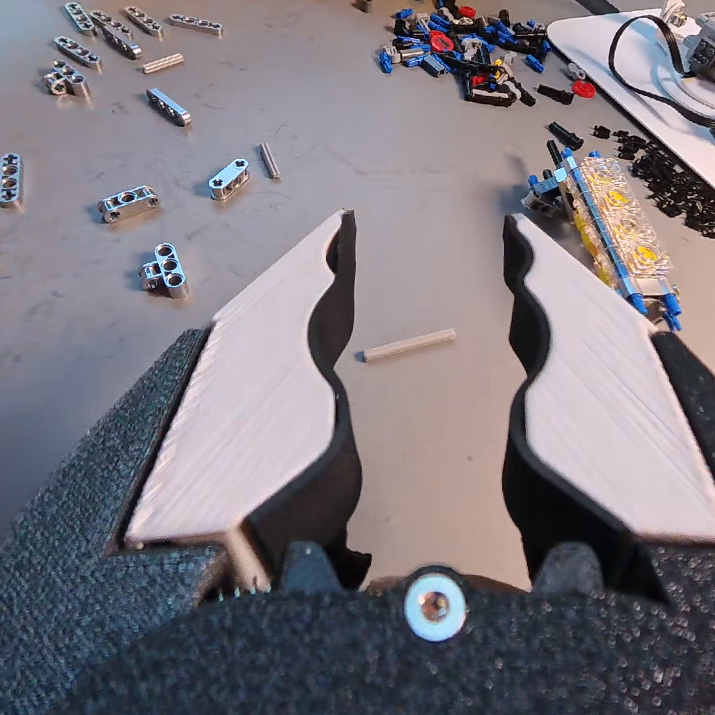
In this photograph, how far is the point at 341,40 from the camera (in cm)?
31.8

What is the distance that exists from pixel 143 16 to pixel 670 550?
0.373 m

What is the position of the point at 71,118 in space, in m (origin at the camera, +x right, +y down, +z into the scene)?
(-0.139, -0.121, 0.266)

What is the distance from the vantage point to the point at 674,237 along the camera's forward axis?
25.2cm

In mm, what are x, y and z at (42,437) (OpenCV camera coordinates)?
(-99, 23, 193)

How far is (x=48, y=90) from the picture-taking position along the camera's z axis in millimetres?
274

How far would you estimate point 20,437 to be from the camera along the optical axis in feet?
0.632

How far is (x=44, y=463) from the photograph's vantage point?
0.189m

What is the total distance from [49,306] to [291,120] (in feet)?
0.484

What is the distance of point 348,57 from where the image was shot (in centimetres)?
31.0

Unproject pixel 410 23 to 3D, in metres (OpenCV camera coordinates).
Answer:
(0.037, -0.236, 0.331)

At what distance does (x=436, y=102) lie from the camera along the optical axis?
295 mm

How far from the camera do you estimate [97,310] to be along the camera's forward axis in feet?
0.709

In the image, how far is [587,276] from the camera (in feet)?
0.333

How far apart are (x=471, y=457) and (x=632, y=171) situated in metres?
0.207
